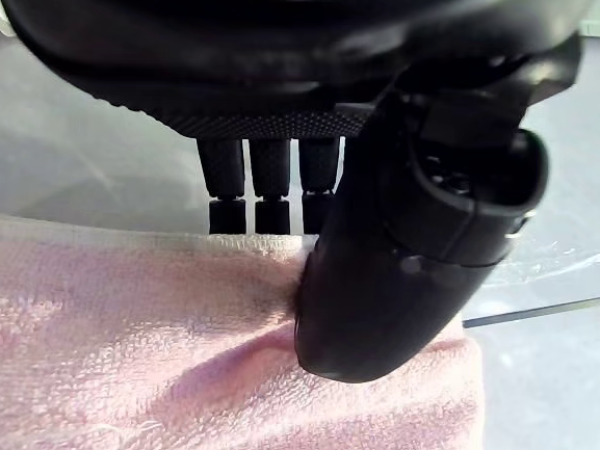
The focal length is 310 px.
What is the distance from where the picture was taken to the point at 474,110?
4.8 centimetres

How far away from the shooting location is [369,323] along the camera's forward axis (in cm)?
7.8

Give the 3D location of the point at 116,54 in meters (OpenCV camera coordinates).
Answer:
(-0.023, -0.021, 0.041)

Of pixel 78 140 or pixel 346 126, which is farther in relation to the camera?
pixel 78 140

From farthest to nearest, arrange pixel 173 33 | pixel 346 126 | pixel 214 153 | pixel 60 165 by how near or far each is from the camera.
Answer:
pixel 60 165, pixel 214 153, pixel 346 126, pixel 173 33

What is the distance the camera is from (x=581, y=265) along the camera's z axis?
22.4cm

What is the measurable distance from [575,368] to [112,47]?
315mm

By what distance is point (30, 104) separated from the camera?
18.6cm

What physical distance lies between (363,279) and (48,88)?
0.213m

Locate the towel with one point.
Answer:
(127, 371)

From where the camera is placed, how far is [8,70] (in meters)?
0.185

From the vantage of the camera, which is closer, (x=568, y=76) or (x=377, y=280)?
(x=568, y=76)

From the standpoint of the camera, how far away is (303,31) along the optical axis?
3.8cm

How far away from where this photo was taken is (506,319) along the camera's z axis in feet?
0.697

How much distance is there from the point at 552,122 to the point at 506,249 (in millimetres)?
236

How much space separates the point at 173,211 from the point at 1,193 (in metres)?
0.089

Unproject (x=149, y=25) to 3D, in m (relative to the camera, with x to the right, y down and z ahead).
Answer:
(-0.017, -0.023, 0.038)

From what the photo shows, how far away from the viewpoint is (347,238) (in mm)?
69
